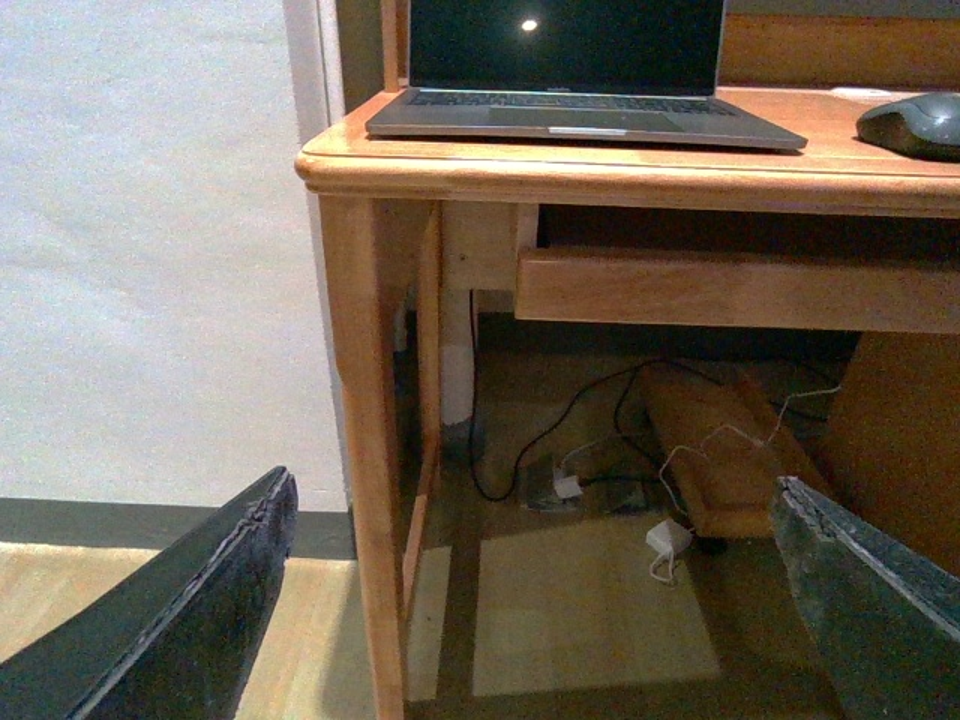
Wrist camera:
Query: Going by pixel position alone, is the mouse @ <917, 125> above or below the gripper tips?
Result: Above
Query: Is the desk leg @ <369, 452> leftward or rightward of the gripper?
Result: Left
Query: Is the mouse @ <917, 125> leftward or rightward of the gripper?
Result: Right
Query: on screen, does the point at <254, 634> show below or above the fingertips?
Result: Below
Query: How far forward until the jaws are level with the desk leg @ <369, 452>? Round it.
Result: 32 centimeters
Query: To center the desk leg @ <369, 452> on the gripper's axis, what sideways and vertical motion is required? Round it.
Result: Left 10 centimeters, down 24 centimeters
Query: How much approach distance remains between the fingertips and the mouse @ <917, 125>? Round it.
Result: 35 centimeters
